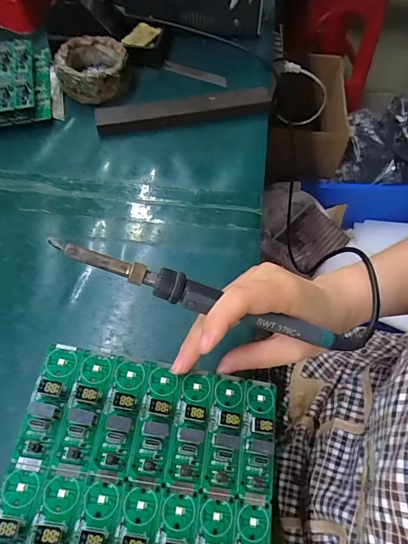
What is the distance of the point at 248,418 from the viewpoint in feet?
0.80

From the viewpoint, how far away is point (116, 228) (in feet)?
1.27

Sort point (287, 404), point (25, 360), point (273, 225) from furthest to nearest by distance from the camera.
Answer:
point (273, 225)
point (287, 404)
point (25, 360)

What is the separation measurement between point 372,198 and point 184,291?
3.297 feet

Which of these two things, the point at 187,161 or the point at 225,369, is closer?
the point at 225,369

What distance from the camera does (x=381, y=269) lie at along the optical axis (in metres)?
0.32

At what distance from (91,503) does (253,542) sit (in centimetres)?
9.2

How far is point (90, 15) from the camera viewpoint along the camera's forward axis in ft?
1.54

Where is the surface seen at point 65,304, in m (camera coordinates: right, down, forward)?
(-0.125, 0.030, 0.346)

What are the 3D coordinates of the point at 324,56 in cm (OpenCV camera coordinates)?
(36.3, -64.8, 115.0)

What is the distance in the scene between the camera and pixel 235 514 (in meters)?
0.22

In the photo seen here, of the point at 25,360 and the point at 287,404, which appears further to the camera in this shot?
the point at 287,404

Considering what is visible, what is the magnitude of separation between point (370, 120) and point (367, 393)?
0.94 metres

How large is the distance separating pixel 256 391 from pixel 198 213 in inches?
8.01

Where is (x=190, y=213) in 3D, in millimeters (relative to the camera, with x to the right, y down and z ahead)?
(-14, -60, 397)

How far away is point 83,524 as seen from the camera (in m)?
0.20

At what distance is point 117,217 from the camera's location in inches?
15.47

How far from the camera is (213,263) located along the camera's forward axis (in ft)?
1.20

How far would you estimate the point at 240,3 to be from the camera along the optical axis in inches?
19.61

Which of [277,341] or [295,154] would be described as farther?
[295,154]

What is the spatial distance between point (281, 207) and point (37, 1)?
623mm

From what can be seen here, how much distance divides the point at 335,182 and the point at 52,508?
3.337 feet

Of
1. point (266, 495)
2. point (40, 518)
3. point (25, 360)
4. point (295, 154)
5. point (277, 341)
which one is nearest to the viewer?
point (40, 518)
